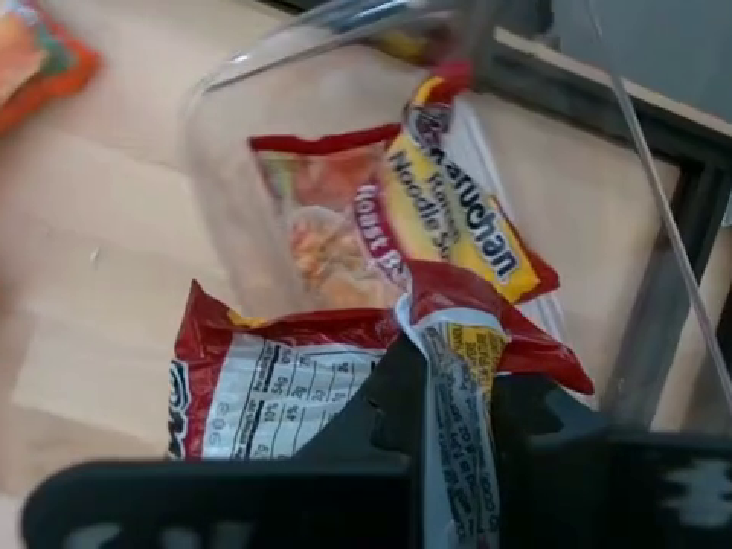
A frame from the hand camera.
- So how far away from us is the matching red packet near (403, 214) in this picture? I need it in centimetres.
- Approximately 21.7 centimetres.
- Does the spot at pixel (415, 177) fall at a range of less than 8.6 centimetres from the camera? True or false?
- False.
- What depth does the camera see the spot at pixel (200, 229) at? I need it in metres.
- Approximately 0.262 metres.
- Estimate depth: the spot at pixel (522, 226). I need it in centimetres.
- Approximately 27.4 centimetres.
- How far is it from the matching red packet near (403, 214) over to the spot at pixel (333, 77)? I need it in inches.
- Approximately 3.8 inches.
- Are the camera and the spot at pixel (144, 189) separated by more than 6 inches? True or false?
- True.
